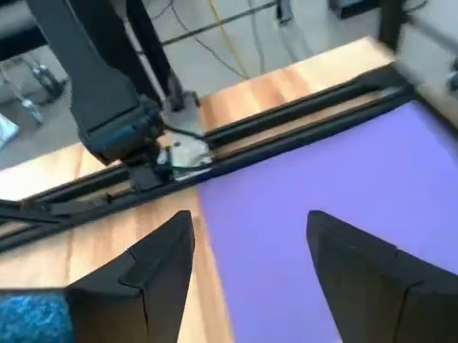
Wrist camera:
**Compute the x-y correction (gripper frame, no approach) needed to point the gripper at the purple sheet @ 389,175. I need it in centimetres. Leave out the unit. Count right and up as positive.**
(18.6, -7.8)

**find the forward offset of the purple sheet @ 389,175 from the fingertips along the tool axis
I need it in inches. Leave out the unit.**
9.9

